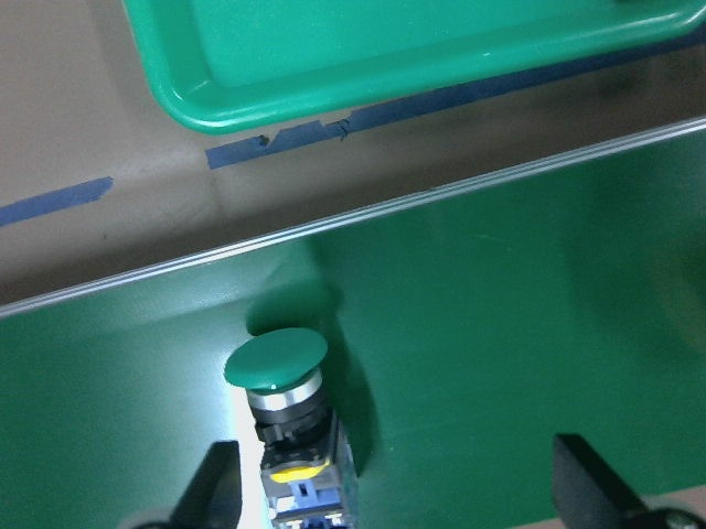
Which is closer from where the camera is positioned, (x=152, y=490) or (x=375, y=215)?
(x=375, y=215)

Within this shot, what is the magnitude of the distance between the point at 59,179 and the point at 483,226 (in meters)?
0.209

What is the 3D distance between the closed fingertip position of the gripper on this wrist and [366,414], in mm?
53

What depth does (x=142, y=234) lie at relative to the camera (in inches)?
10.40

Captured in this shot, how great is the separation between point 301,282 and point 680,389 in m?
0.158

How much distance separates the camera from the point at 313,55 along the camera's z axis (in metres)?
0.238

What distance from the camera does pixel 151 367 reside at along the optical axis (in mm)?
206

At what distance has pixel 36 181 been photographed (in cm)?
25.7

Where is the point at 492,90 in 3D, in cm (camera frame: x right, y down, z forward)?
(6.5, -8.3, 24.3)

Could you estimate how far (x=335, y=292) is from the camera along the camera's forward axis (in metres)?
0.199

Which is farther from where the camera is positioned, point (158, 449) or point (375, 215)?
point (158, 449)

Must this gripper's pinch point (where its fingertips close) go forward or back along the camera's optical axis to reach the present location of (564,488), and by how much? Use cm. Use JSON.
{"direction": "back", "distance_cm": 2.3}

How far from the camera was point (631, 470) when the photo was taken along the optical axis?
0.216m

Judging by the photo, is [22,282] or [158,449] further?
[22,282]

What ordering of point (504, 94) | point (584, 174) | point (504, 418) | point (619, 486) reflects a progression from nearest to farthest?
point (619, 486), point (584, 174), point (504, 418), point (504, 94)

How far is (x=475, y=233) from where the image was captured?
0.633 ft

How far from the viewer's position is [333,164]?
253 millimetres

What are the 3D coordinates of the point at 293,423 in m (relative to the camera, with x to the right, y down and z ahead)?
(-0.022, 0.057, 0.184)

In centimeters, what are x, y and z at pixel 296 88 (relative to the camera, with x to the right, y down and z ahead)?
(-2.6, -7.8, 22.7)

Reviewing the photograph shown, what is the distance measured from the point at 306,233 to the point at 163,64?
10.1cm

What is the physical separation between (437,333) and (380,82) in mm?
109

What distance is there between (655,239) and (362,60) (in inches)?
5.76

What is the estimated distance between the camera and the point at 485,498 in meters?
0.221

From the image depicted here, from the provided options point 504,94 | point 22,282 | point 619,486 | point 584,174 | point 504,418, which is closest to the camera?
point 619,486

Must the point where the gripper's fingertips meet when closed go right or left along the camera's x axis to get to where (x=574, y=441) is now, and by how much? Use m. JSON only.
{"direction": "right", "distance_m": 0.047}

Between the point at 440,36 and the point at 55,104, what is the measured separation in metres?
0.186

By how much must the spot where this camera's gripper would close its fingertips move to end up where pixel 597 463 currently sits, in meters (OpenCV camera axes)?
(0.047, -0.009, -0.035)
